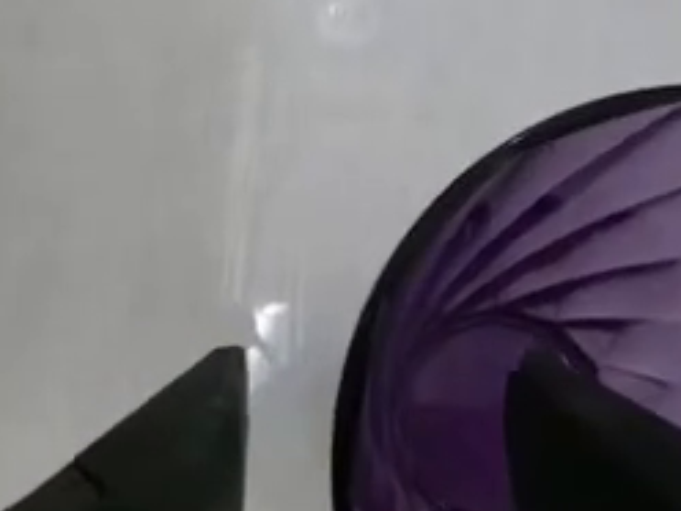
Distance from the point at column 28, row 484 to the point at column 352, row 237? Answer in m. Leave out the unit.

0.114

Let me check the distance from the point at column 37, row 270 to the point at column 72, row 391. Answer in m. Leave out the unit.

0.036

what is distance of the point at column 37, row 270 to the camera
Answer in m. Leave out the unit.

0.255

What distance is there between the point at column 358, row 160 and the point at column 182, row 111? Answer in m. Leave out the unit.

0.054

depth from camera for the point at column 149, row 179
Answer in m. Leave out the unit.

0.259

Range to the point at column 352, row 237? Answer in m. Leave out the unit.

0.256

In this picture, how far from the camera is the point at column 72, row 391? Answer in m. Leave out the unit.

0.250

How far is the point at column 182, row 111 from me, looking through this camera? Answer in m. Leave out the unit.

0.262

